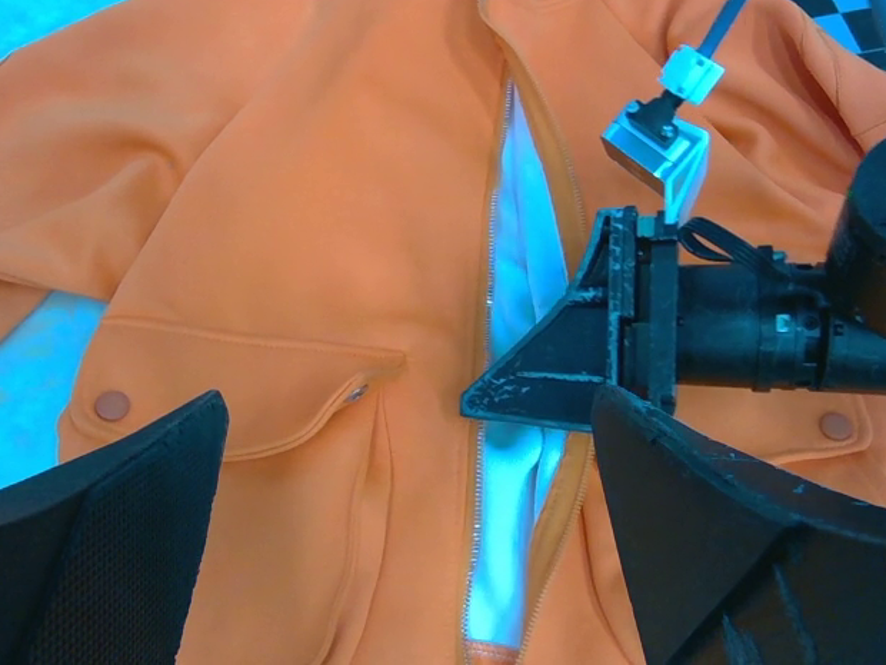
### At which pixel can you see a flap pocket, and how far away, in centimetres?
x=226, y=365, 33 centimeters

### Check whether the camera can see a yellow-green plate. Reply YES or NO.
NO

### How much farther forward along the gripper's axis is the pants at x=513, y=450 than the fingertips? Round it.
I can't see the pants here.

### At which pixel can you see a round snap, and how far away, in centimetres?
x=112, y=405, 30 centimeters

